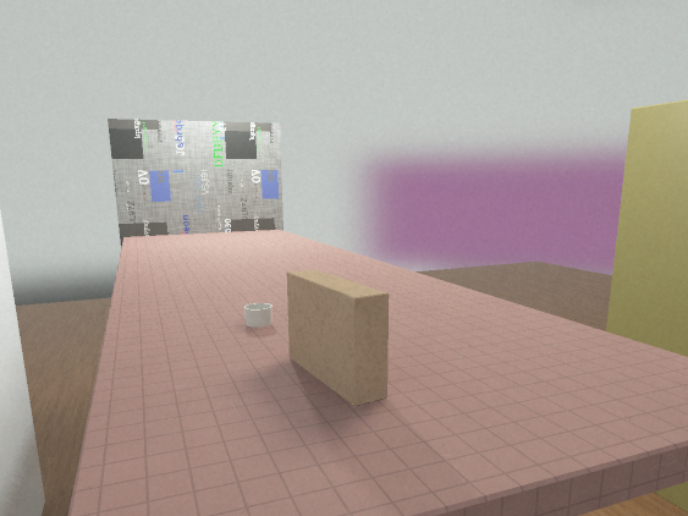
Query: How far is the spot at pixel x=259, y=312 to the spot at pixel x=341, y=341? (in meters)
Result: 0.21
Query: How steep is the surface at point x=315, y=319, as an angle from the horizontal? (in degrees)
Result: 90
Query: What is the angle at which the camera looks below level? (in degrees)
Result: 9
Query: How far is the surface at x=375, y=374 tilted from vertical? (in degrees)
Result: 0
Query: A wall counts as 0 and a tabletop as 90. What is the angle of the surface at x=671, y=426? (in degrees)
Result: 90
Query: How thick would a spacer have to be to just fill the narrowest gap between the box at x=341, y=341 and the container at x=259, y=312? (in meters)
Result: 0.11
